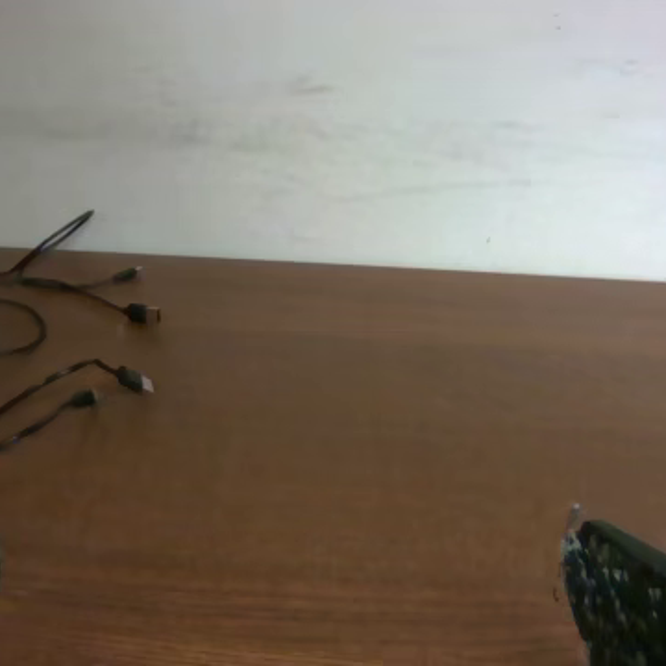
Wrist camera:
(1) Does reaching the plug at pixel (132, 378) mean moving the hand left or right?
Solution: left
(2) How much does the wrist need to advance for the fingertips to be even with the plug at pixel (132, 378)? Roughly is fine.
Solution: 0.28m
